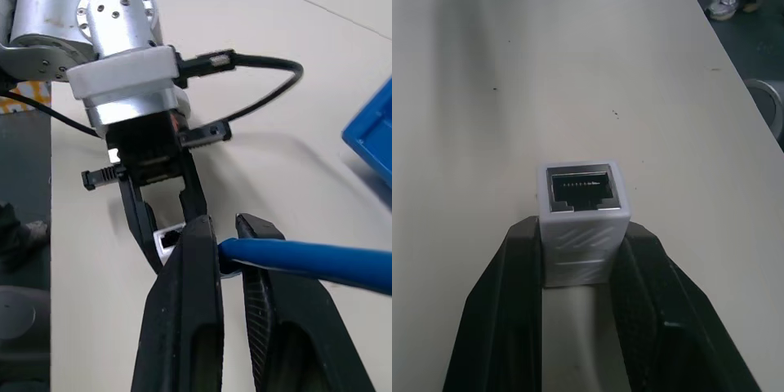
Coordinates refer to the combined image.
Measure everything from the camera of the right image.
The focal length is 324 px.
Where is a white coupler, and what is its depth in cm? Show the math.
Pixel: (581, 221)
Edge pixels: (540, 226), (629, 221)
Apparent size = √((629 - 540)² + (226 - 221)²) = 89 px
True size ≈ 2.0 cm
Distance = focal length × true size / apparent size = 324 × 2.0 / 89 = 7.3 cm
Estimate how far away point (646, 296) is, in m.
0.06
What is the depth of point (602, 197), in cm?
7.8
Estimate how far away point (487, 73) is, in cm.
14.6
